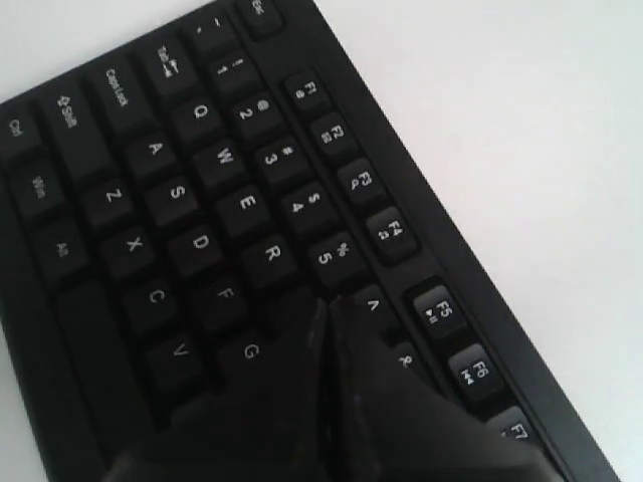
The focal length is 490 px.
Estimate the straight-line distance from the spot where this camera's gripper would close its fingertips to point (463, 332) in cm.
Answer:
4.8

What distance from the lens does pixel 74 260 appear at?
15.9cm

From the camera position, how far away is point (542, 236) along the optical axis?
0.174 metres

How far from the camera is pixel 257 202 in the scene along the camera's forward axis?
160 mm

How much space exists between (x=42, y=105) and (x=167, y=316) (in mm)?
89

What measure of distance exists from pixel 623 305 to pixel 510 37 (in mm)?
108

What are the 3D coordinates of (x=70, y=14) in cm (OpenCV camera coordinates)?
(-10.3, -8.5, 20.7)

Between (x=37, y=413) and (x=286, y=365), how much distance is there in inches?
4.43

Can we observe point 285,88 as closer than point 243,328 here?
No

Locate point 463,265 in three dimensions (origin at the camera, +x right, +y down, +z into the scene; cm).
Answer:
(4.4, 1.4, 15.3)

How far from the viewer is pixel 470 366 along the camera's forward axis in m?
0.142

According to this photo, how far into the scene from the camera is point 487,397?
13.9 centimetres

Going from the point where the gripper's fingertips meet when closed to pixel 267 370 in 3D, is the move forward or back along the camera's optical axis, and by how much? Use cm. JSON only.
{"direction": "back", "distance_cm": 3.9}

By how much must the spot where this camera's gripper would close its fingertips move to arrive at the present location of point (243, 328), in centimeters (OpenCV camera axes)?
(-2.5, -0.1, 3.0)

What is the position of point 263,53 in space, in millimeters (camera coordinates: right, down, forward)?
(-20, -59, 176)

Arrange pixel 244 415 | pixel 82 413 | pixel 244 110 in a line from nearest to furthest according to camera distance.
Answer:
pixel 244 415
pixel 82 413
pixel 244 110

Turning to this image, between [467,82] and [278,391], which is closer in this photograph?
[278,391]

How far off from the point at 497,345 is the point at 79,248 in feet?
0.435

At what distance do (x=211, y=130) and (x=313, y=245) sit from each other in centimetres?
5.4

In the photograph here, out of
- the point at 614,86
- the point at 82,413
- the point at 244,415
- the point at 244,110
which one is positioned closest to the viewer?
the point at 244,415

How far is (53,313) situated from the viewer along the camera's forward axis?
15.8cm

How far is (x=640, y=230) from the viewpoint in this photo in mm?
174

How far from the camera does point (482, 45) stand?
0.642ft

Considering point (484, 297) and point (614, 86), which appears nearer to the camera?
point (484, 297)

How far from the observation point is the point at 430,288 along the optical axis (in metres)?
0.150

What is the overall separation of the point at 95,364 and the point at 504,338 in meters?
0.122

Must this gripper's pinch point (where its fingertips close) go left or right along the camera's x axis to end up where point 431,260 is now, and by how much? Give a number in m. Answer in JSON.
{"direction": "right", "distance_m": 0.033}
